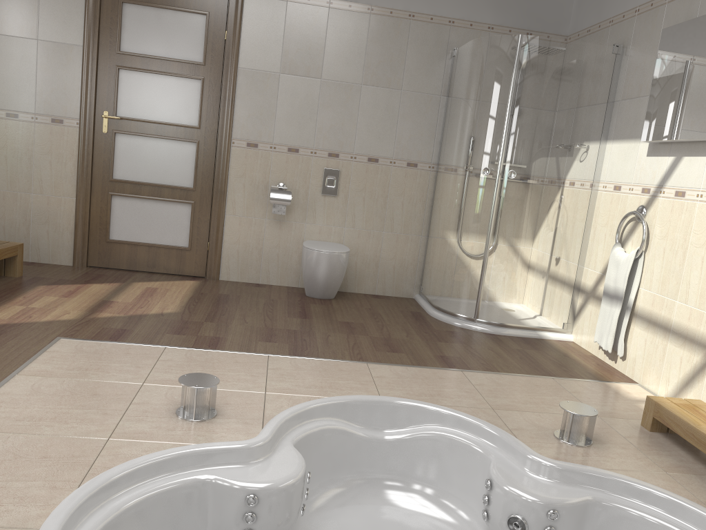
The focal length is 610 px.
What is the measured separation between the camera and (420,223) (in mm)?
4765

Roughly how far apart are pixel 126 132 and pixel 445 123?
7.66ft

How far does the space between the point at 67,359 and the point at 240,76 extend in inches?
99.7

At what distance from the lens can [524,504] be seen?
2.08 metres

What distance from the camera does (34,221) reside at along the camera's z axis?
4.45m

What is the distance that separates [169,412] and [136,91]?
2.92m

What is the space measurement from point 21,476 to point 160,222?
3024mm

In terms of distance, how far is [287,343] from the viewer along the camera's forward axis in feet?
10.8

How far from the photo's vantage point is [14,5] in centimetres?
419

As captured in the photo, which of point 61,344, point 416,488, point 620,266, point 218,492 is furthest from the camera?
point 620,266

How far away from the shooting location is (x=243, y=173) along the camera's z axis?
14.9ft

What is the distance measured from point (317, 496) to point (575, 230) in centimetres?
250

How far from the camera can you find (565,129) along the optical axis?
3869 millimetres

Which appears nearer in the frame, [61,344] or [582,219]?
[61,344]

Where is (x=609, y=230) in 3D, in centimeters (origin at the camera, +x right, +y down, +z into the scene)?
(159, -22, 378)

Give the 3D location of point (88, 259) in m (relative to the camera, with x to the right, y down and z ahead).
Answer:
(-1.97, -0.04, 4.55)

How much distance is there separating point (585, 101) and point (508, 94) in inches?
19.1

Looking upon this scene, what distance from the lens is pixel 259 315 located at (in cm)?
378

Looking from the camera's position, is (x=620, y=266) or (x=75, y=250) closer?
(x=620, y=266)

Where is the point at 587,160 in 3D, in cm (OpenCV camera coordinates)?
(151, -67, 392)

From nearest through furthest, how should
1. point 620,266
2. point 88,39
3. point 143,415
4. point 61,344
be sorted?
point 143,415
point 61,344
point 620,266
point 88,39

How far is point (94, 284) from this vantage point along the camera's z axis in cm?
405

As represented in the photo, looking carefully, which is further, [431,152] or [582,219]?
[431,152]
